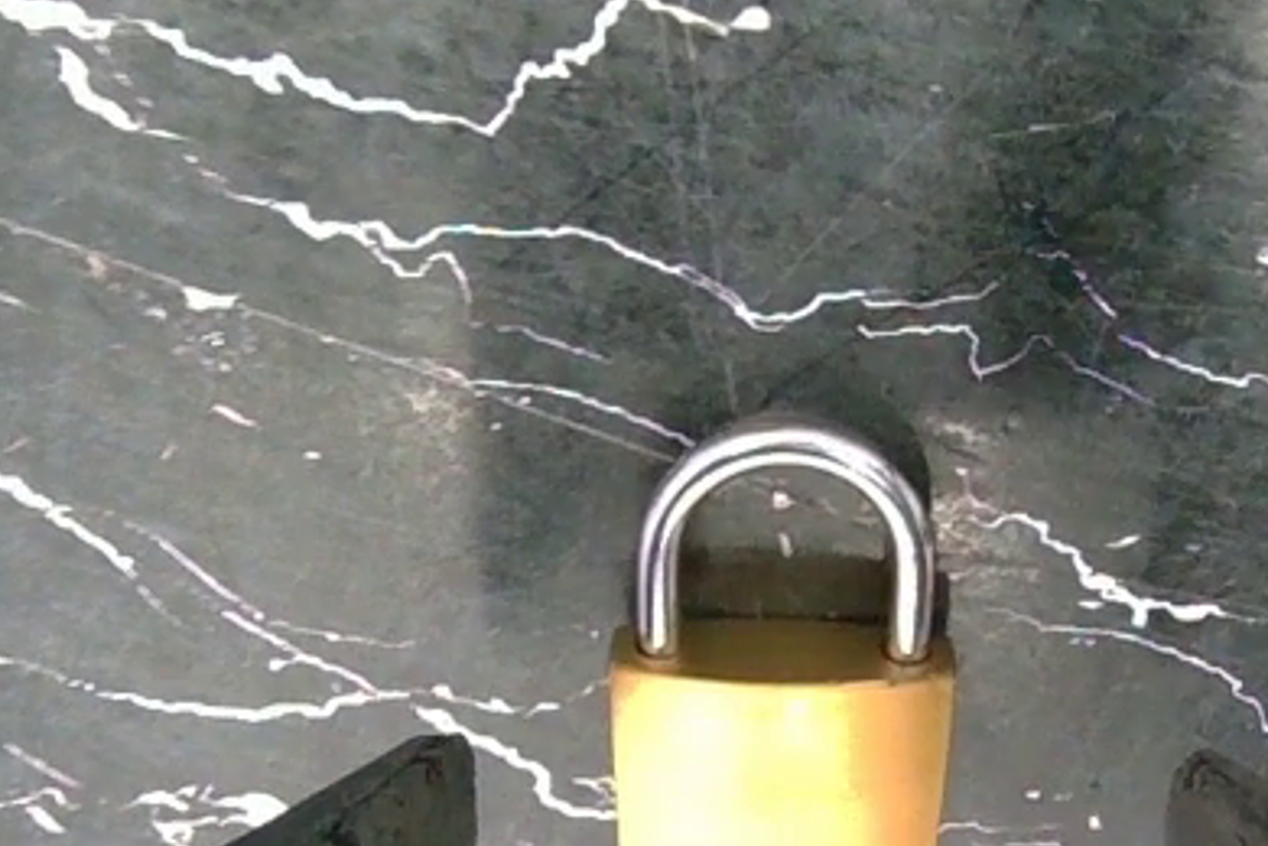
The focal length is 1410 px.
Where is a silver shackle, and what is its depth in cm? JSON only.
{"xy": [772, 440], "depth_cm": 13.8}
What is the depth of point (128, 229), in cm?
13.0
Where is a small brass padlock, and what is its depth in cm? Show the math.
Position in the image: (778, 710)
Endpoints: (612, 657), (951, 657)
Size in pixels = 951 - 612 = 339 px
Physical size ≈ 3.6 cm
Depth = focal length × physical size / size in pixels = 1410 × 3.6 / 339 = 15.0 cm
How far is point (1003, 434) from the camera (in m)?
0.141
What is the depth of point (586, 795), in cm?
17.1
